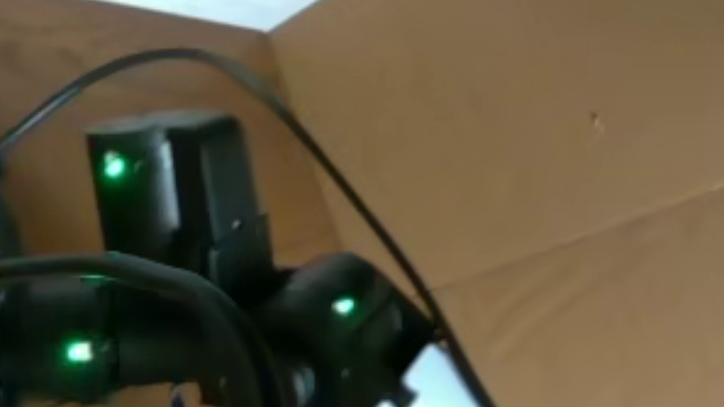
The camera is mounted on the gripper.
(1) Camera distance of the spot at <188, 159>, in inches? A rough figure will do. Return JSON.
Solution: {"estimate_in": 13}
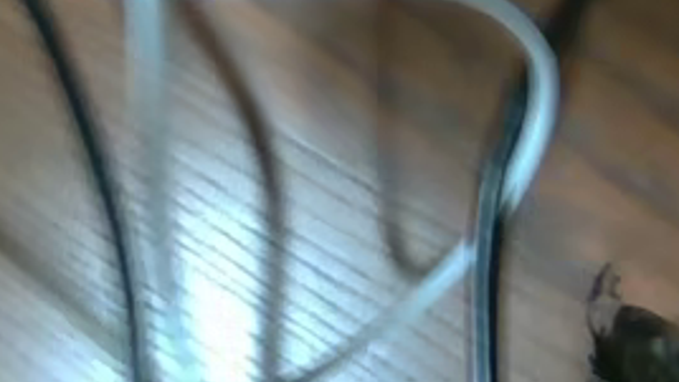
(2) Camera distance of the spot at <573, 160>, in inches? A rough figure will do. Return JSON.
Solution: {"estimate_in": 6}
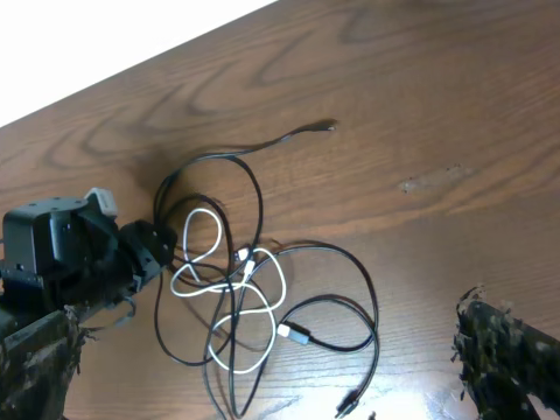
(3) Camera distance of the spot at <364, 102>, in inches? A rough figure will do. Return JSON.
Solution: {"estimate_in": 19}
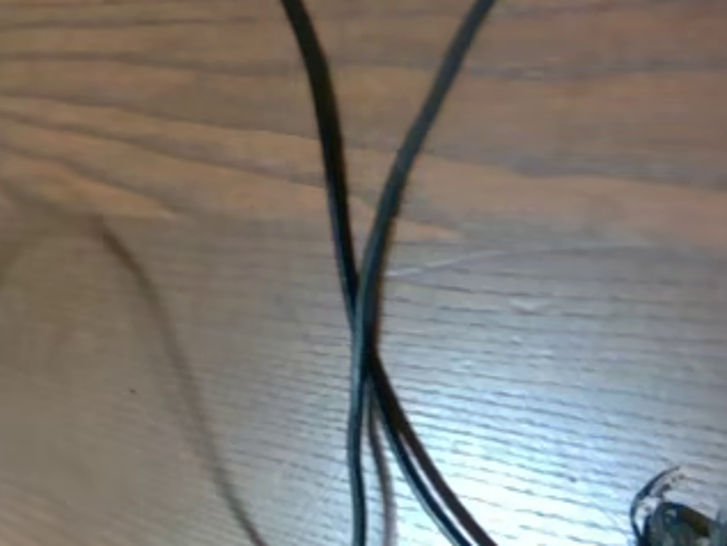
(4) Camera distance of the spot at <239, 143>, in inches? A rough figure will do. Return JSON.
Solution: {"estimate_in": 10}
